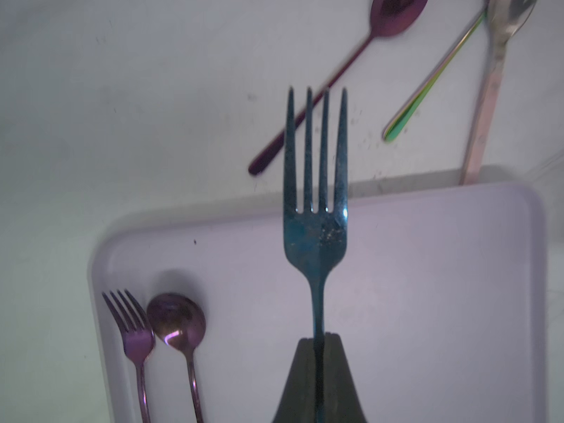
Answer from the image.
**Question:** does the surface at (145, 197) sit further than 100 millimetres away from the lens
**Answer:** yes

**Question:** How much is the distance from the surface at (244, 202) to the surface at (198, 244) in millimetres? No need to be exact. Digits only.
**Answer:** 49

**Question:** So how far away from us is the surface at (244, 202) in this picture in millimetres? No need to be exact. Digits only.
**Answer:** 203

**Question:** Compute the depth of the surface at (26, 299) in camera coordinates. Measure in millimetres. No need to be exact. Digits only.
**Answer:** 202

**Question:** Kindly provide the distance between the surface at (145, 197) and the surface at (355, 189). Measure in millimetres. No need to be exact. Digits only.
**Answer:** 175

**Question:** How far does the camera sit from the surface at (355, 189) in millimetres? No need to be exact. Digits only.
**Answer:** 205

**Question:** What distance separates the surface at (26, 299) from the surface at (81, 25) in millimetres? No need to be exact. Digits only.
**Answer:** 201

